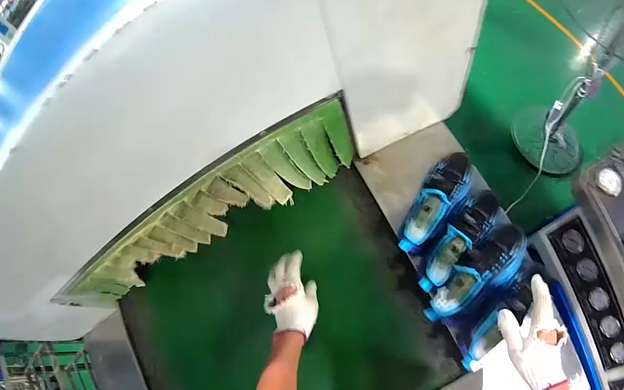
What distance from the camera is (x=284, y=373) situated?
42.3 centimetres

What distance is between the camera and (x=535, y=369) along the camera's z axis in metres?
0.308

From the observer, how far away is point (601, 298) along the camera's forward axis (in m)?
0.495

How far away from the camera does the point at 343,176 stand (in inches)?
29.29

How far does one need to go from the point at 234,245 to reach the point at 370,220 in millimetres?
353

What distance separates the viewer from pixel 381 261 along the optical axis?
670 mm

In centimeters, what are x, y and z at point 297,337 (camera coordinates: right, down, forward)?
(-2.9, 23.5, 50.3)

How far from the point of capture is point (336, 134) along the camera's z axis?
2.069 ft

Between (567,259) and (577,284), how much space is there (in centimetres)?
7.1

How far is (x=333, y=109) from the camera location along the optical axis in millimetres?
557

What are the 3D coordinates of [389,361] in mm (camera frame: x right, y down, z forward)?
(152, 339, 583)

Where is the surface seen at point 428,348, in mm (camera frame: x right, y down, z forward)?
(234, 311, 575)

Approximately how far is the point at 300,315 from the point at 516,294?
402 millimetres

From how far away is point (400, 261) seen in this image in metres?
0.652

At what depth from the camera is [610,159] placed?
35.5cm
